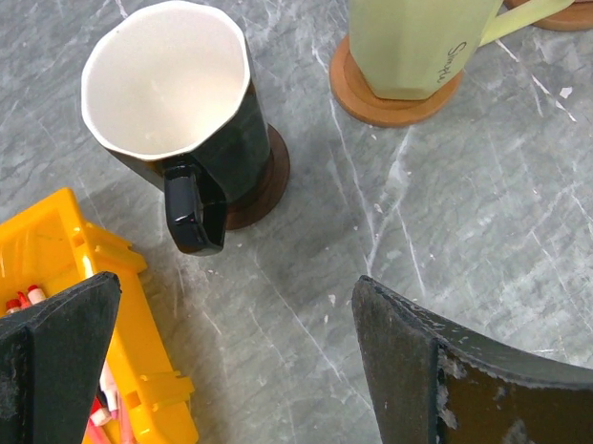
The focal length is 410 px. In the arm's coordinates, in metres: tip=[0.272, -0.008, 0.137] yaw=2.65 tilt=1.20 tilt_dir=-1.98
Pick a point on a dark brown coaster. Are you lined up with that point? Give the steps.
Dark brown coaster: pixel (258, 202)
Where the gripper would land if it went straight down: (283, 316)
Gap right in the picture ≈ -0.014 m
Gap up in the picture ≈ 0.075 m
Picture right, in the arm's axes = (cos(yaw), sin(yaw)) = (cos(2.65), sin(2.65)) = (-0.882, 0.472)
Picture up, in the arm's axes = (-sin(yaw), cos(yaw)) = (-0.472, -0.882)
Move = gap right * picture right + gap up * picture up = -0.014 * (-0.882, 0.472) + 0.075 * (-0.472, -0.882) = (-0.023, -0.073) m
Target = tip + move = (0.272, -0.008) + (-0.023, -0.073) = (0.249, -0.081) m
Length of the move = sqrt((-0.023)^2 + (-0.073)^2) = 0.077 m
Lined up (within 0.02 m)? 0.077 >= 0.02, so no
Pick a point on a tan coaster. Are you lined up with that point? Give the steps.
Tan coaster: pixel (576, 19)
Where the gripper would land if it went straight down: (283, 316)
Gap right in the picture ≈ 0.202 m
Gap up in the picture ≈ 0.192 m
Picture right, in the arm's axes = (cos(yaw), sin(yaw)) = (cos(2.65), sin(2.65)) = (-0.882, 0.472)
Picture up, in the arm's axes = (-sin(yaw), cos(yaw)) = (-0.472, -0.882)
Move = gap right * picture right + gap up * picture up = 0.202 * (-0.882, 0.472) + 0.192 * (-0.472, -0.882) = (-0.269, -0.074) m
Target = tip + move = (0.272, -0.008) + (-0.269, -0.074) = (0.003, -0.082) m
Length of the move = sqrt((-0.269)^2 + (-0.074)^2) = 0.279 m
Lined up (within 0.02 m)? 0.279 >= 0.02, so no
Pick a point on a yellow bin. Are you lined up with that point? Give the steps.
Yellow bin: pixel (47, 248)
Where the gripper would land if it went straight down: (283, 316)
Gap right in the picture ≈ -0.145 m
Gap up in the picture ≈ 0.039 m
Picture right, in the arm's axes = (cos(yaw), sin(yaw)) = (cos(2.65), sin(2.65)) = (-0.882, 0.472)
Picture up, in the arm's axes = (-sin(yaw), cos(yaw)) = (-0.472, -0.882)
Move = gap right * picture right + gap up * picture up = -0.145 * (-0.882, 0.472) + 0.039 * (-0.472, -0.882) = (0.109, -0.103) m
Target = tip + move = (0.272, -0.008) + (0.109, -0.103) = (0.381, -0.111) m
Length of the move = sqrt(0.109^2 + (-0.103)^2) = 0.150 m
Lined up (within 0.02 m)? 0.150 >= 0.02, so no
